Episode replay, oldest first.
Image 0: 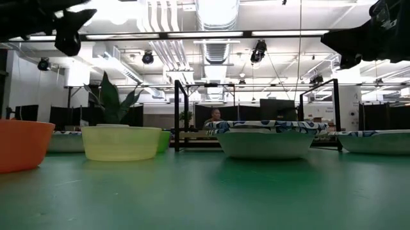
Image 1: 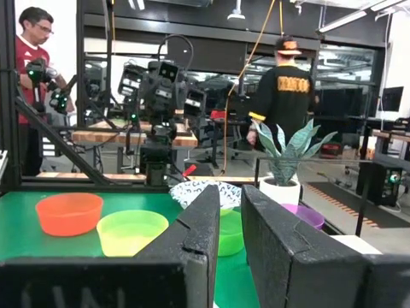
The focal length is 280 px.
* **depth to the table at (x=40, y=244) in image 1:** 45 centimeters
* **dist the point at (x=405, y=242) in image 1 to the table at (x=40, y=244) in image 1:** 227 centimeters
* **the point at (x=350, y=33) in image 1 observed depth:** 361 centimeters
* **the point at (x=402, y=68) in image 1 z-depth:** 349 centimeters
